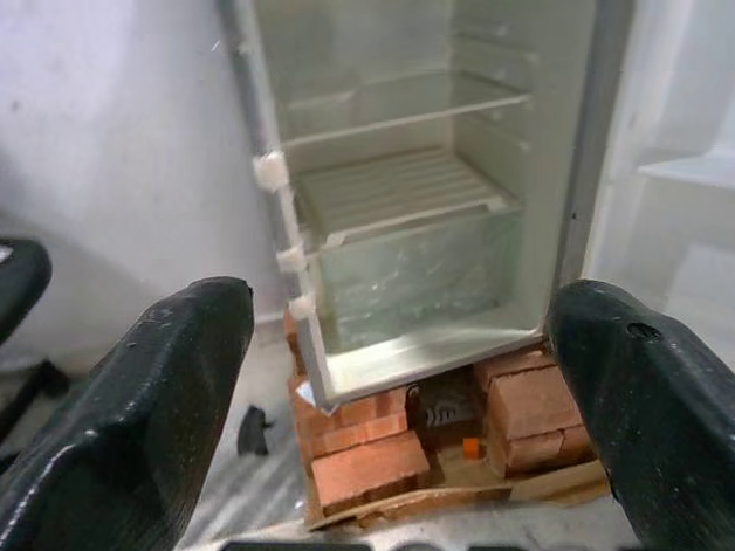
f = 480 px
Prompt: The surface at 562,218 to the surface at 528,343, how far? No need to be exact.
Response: Around 27 cm.

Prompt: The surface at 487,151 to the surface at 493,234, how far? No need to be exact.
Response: Around 16 cm.

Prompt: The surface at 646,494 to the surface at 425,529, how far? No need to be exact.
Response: Around 86 cm.

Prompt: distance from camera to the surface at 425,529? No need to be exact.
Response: Roughly 82 cm.

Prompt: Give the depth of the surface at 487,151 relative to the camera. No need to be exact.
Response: Estimated at 85 cm.

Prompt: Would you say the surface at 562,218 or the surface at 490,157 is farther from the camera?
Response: The surface at 490,157.

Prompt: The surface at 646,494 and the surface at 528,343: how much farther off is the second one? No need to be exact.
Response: Close to 76 cm.

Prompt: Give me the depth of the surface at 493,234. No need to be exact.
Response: 79 cm, roughly.

